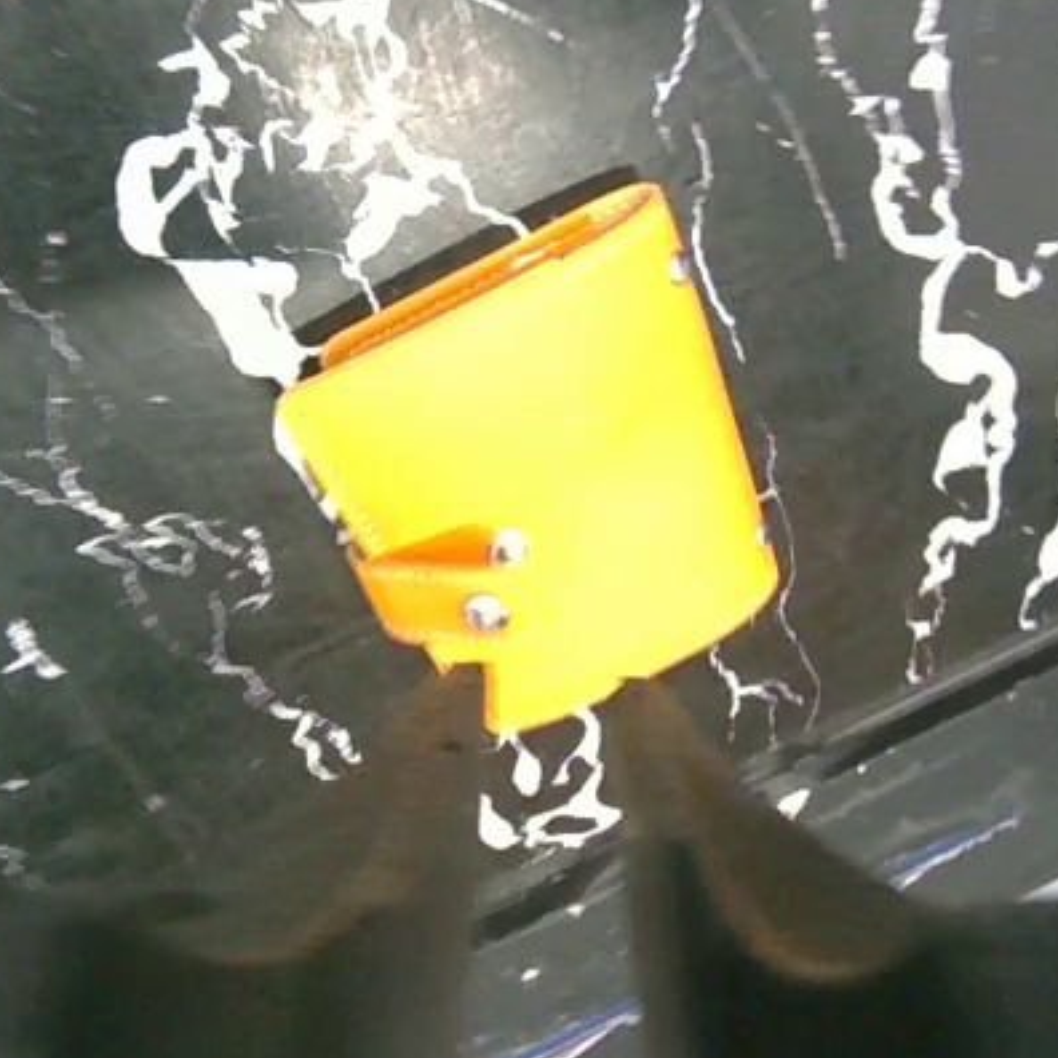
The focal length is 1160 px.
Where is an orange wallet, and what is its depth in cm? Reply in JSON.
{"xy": [511, 423], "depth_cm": 22.5}
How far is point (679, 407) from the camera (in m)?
0.238
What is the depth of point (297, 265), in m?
0.207
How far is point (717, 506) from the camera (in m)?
0.255
